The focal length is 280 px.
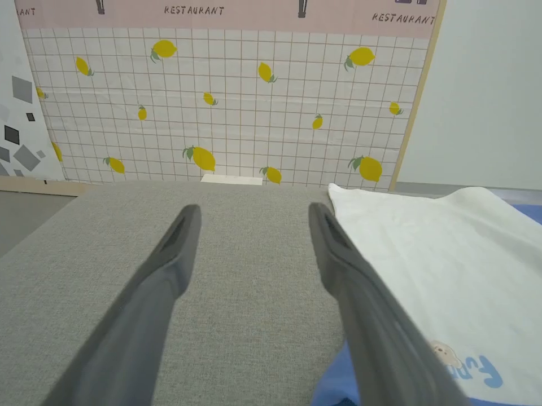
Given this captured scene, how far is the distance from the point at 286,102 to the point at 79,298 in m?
0.80

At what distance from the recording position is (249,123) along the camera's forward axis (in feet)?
3.05

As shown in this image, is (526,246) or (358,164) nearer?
(526,246)

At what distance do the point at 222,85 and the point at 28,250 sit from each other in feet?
2.34

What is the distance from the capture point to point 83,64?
823mm

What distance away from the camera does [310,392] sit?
0.21 meters

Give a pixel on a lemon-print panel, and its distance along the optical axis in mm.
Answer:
[222,113], 911 mm

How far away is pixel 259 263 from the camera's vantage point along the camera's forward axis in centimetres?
32.1

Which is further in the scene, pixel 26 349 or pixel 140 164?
pixel 140 164

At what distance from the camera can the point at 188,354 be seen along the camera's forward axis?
0.23 meters

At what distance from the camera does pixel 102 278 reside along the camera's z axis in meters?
0.29

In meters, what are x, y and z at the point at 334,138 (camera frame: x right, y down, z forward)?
(0.212, -0.218, 0.957)

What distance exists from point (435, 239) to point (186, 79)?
32.00 inches

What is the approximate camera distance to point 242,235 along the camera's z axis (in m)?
0.36

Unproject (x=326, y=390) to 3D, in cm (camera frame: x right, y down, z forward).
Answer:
(3.5, 11.8, 17.9)

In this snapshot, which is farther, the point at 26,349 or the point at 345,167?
the point at 345,167

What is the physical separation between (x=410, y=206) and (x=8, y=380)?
51.4 centimetres

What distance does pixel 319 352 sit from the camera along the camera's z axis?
238mm
